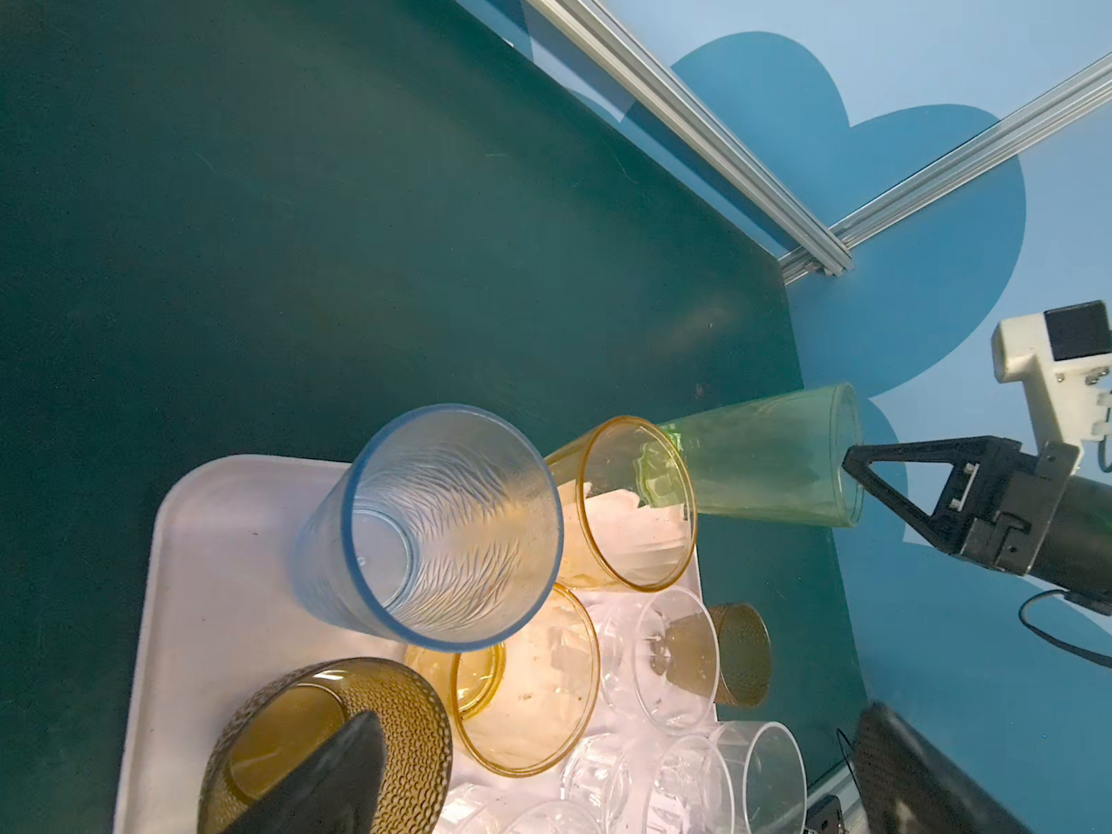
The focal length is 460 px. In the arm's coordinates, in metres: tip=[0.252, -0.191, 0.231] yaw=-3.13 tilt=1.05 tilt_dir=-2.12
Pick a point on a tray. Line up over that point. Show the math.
Tray: at (227, 630)
Spot straight below the gripper: (362, 690)
Gap right in the image ≈ -0.047 m
Gap up in the image ≈ 0.025 m
Image right, in the arm's axes = (cos(yaw), sin(yaw)) = (cos(-3.13), sin(-3.13)) = (-1.000, -0.012)
Image up, in the arm's axes = (-sin(yaw), cos(yaw)) = (0.012, -1.000)
Move = gap right × image right + gap up × image up = -0.047 × (-1.000, -0.012) + 0.025 × (0.012, -1.000) = (0.047, -0.024) m
New position = tip + move = (0.252, -0.191) + (0.047, -0.024) = (0.299, -0.215) m
Length of the move = √(0.047² + (-0.024)²) = 0.053 m
Lined up before the move (within 0.02 m)? 0.053 ≥ 0.02, so no
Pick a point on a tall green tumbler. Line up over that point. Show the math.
Tall green tumbler: at (764, 450)
Spot straight below the gripper: (362, 690)
Gap right in the image ≈ 0.196 m
Gap up in the image ≈ 0.129 m
Image right, in the arm's axes = (cos(yaw), sin(yaw)) = (cos(-3.13), sin(-3.13)) = (-1.000, -0.012)
Image up, in the arm's axes = (-sin(yaw), cos(yaw)) = (0.012, -1.000)
Move = gap right × image right + gap up × image up = 0.196 × (-1.000, -0.012) + 0.129 × (0.012, -1.000) = (-0.194, -0.131) m
New position = tip + move = (0.252, -0.191) + (-0.194, -0.131) = (0.058, -0.322) m
Length of the move = √((-0.194)² + (-0.131)²) = 0.234 m
Lined up before the move (within 0.02 m)? 0.234 ≥ 0.02, so no
